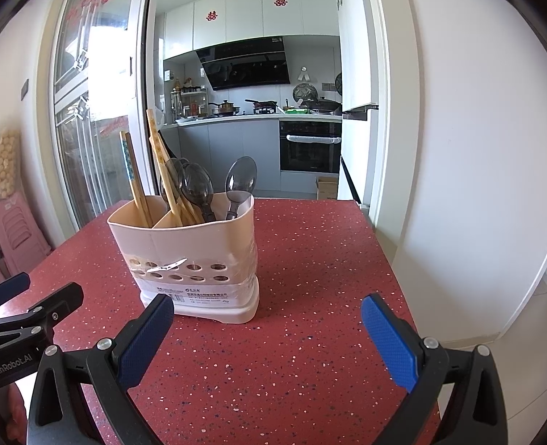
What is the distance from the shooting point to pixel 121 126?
0.60m

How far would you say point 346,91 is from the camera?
3.156 ft

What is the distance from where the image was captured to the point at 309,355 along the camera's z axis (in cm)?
19.7

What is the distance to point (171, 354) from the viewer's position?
0.19 m

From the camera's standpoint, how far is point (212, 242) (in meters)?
0.19

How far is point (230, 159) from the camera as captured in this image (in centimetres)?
201.6

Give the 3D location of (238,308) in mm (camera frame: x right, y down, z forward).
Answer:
(-39, 95, 231)

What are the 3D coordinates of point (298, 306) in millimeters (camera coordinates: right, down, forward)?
(31, 103, 260)

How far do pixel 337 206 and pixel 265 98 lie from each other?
207.0cm

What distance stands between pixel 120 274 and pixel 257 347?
267 millimetres

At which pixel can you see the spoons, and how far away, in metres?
(240,180), 0.230 metres

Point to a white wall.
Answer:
(472, 166)

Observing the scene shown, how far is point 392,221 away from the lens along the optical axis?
1.455 feet

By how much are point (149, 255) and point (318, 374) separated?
20.4 centimetres

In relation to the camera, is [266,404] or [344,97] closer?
[266,404]

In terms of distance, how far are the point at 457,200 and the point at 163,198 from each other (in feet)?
1.85

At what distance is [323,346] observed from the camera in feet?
0.68

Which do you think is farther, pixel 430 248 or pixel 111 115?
pixel 111 115

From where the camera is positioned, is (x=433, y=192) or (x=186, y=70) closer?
(x=433, y=192)
